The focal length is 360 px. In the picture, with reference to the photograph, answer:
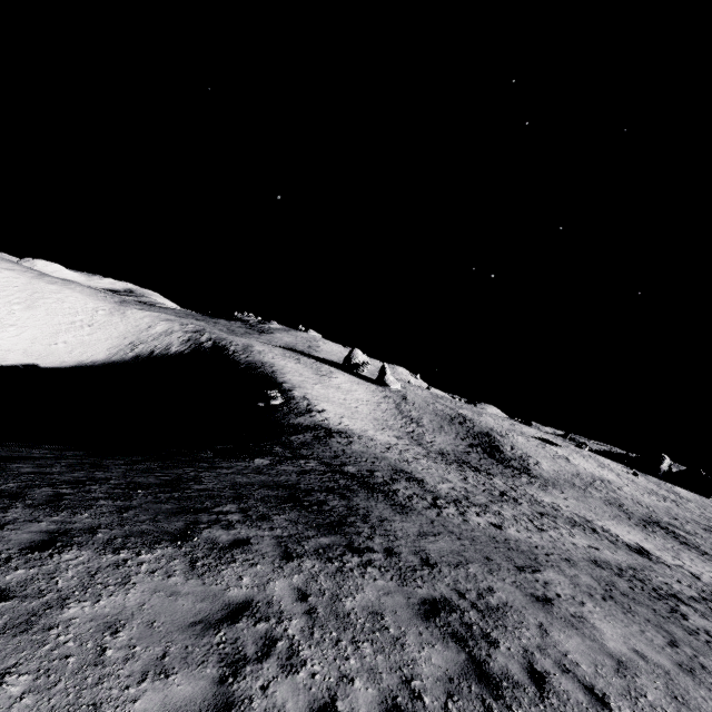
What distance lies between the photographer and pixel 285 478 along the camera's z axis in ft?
51.8

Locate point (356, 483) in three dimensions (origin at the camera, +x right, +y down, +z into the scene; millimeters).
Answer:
(30, 6776, 18938)

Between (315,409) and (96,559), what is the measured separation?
142ft

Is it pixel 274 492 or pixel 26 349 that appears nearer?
pixel 274 492

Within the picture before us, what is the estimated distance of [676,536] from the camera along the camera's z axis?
133 feet

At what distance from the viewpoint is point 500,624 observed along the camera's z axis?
7.36 m

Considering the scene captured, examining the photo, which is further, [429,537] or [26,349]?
[26,349]

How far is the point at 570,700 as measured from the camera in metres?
5.62

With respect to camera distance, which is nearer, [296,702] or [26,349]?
[296,702]

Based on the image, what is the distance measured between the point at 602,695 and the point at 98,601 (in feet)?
26.4

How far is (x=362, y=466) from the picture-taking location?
982 inches

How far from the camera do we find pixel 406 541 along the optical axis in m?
11.0

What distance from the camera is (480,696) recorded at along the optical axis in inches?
200

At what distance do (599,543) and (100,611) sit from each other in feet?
93.8

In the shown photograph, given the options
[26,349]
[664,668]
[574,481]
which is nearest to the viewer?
[664,668]

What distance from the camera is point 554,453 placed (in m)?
78.6

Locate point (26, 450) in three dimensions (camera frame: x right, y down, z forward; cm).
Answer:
(-1056, 301, 1140)

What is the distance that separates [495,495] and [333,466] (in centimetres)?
1602

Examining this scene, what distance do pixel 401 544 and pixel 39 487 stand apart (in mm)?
9128

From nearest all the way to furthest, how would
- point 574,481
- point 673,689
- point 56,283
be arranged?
1. point 673,689
2. point 574,481
3. point 56,283

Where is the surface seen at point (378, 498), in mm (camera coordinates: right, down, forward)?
(1047, 6563, 16344)

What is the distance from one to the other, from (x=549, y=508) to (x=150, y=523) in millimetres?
35341

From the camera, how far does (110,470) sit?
11102mm
